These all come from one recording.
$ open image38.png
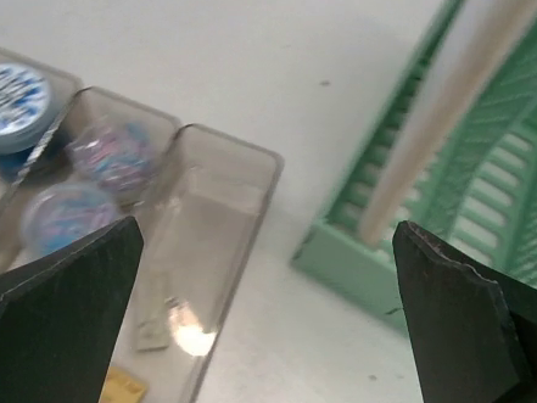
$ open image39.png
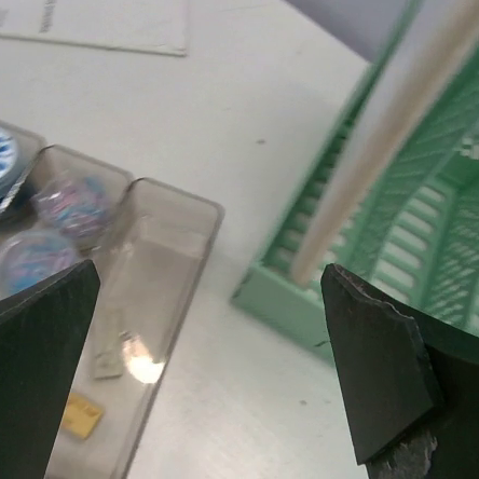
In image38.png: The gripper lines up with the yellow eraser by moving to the left.
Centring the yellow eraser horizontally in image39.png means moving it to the right.
